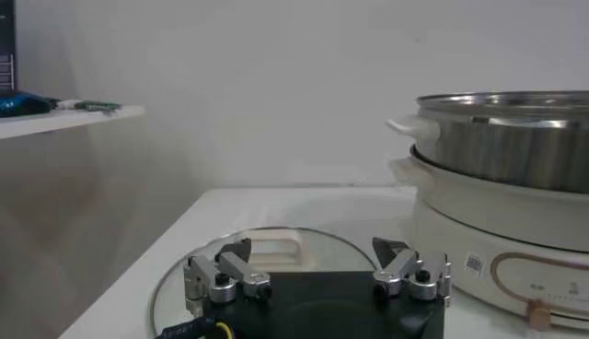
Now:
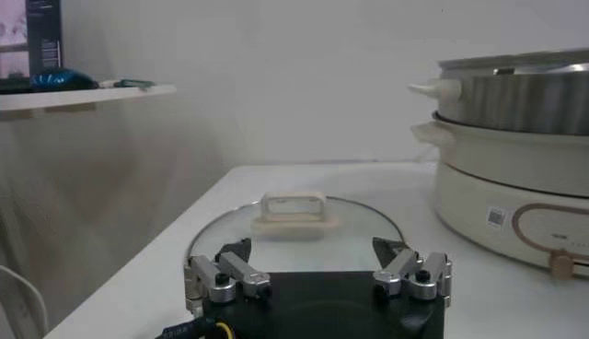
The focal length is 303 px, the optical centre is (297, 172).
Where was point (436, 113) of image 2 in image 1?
[414, 149]
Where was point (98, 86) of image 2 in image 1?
[57, 106]
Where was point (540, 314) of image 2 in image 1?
out of view
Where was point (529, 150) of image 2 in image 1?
[507, 200]
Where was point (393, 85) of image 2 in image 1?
[370, 110]
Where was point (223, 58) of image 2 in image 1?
[196, 78]
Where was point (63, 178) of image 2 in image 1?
[16, 199]
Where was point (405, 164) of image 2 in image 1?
[382, 189]
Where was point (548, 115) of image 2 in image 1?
[526, 168]
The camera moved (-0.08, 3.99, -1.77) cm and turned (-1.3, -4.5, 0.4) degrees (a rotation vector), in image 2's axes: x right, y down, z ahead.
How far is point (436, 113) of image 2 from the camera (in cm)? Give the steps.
Same point in image 1: (414, 149)
Lens distortion: small
With the camera's turn undone = (414, 149) rotated by (1.3, 4.5, -0.4) degrees = (442, 140)
Shift in y = 140 - 113 = 27 px
Pixels from centre = 140 - 172 = -32 px
Depth = (focal length * move down - pixels from centre * move ahead) / shift = (303 * 3.99 - (-32) * (-1.77)) / 27 = (1208.97 - 56.64) / 27 = 1152.33 / 27 = 42.7 cm
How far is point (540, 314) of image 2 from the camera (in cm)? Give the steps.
Same point in image 1: out of view, so can't triangulate
Depth by eye ≈ 26.6 cm
